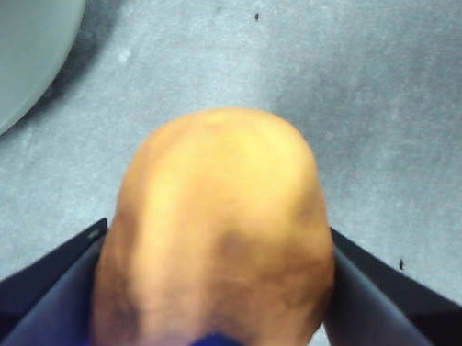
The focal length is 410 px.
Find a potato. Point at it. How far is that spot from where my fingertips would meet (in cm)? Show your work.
Where the fingertips would meet: pixel (209, 229), depth ≈ 13.4 cm
Potato: pixel (217, 233), depth ≈ 8.2 cm
Forward = object depth - fingertip depth = 8.2 - 13.4 = -5.2 cm
Right of the fingertips ≈ 0.2 cm
Down from the fingertips ≈ -0.9 cm
Total distance = sqrt(forward^2 + right^2 + down^2) = sqrt((-5.2)^2 + 0.2^2 + (-0.9)^2) = 5.3 cm
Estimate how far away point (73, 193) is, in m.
0.263
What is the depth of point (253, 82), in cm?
25.2
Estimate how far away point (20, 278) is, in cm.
9.0
